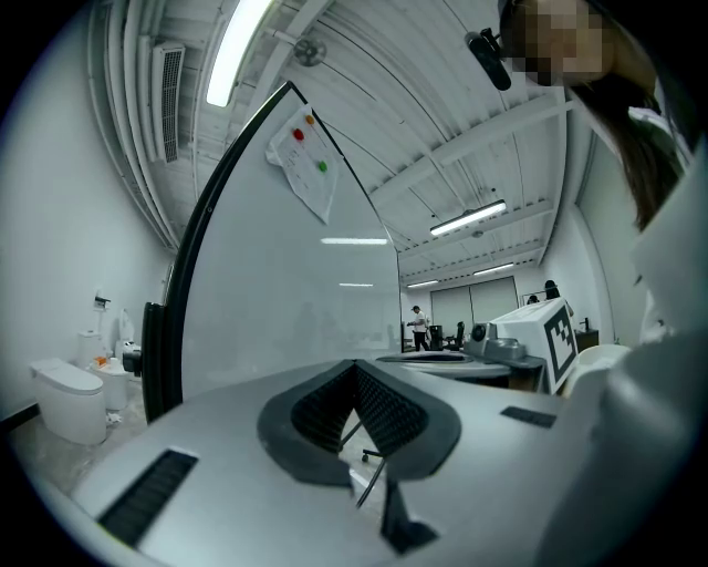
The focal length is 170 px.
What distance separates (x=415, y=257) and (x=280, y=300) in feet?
13.66

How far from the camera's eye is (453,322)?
4.10 meters

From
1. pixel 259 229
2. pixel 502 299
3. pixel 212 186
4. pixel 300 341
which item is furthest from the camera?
pixel 502 299

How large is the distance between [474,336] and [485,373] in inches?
2.78

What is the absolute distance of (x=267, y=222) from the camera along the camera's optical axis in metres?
0.23

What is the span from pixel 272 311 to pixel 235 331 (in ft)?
0.21

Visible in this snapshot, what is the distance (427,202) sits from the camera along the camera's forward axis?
7.858 ft

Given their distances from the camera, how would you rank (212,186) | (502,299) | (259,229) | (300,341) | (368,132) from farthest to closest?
(502,299), (368,132), (300,341), (259,229), (212,186)

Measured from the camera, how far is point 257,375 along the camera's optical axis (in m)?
0.19

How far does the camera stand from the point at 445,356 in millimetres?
144

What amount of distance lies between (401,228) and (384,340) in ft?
9.44

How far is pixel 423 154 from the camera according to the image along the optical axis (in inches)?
64.69

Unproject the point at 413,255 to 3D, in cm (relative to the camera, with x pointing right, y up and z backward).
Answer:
(143.7, 63.9, -393.8)

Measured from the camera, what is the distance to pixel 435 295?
171.58 inches

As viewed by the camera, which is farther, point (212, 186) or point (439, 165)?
point (439, 165)

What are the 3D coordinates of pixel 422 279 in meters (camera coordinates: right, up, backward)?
(1.778, 0.045, -4.218)

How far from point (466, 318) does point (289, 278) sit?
4.93 metres

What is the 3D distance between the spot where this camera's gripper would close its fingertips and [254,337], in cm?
16.8

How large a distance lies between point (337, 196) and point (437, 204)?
2.63 meters

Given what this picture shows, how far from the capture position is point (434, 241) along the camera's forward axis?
343.7 centimetres

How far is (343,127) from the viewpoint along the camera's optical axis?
1.38 meters

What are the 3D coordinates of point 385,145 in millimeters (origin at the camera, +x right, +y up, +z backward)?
(353, 1548, -1581)

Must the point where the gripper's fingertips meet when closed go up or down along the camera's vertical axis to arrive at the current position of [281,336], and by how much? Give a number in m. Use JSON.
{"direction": "down", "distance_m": 0.032}

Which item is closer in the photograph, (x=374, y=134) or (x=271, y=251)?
(x=271, y=251)

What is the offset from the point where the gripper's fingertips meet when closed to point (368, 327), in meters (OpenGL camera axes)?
(0.043, -0.110, -0.469)

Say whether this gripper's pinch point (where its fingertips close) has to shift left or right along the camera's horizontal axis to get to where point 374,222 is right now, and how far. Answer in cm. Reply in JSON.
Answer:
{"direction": "right", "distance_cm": 8.9}

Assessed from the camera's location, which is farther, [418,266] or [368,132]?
[418,266]
